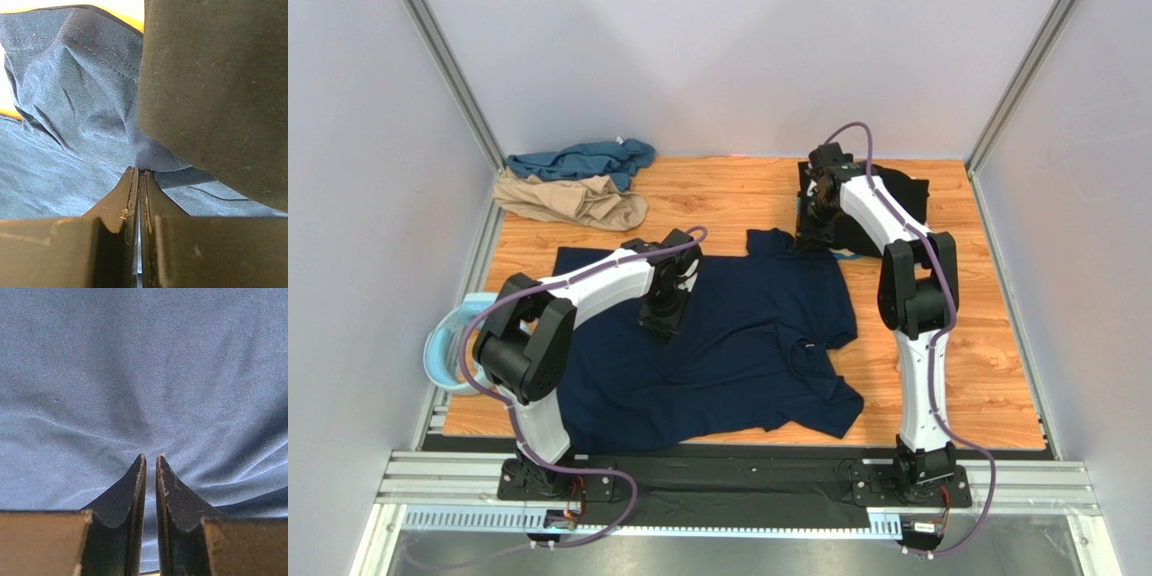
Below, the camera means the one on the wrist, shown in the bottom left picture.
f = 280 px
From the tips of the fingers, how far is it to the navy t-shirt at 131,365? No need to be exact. That's about 5 cm.
